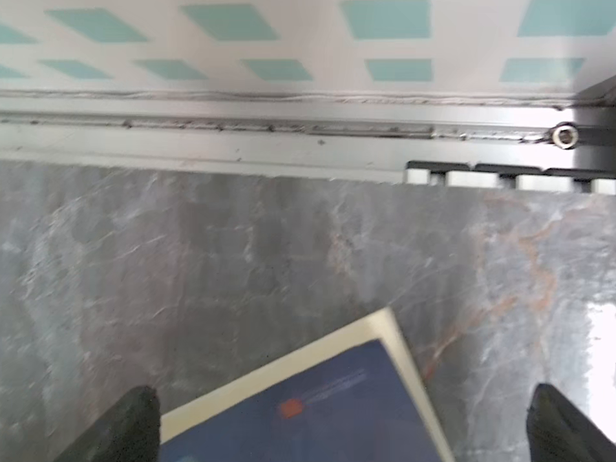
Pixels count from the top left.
**How far is the spot at pixel (540,427) to the spot at pixel (350,39) (mm)?**
125 mm.

**closer one? the spot at pixel (350,39) / the spot at pixel (59,355)**
The spot at pixel (350,39).

**What distance separates the spot at pixel (540,427) from the camera (mm)?**
92 mm.

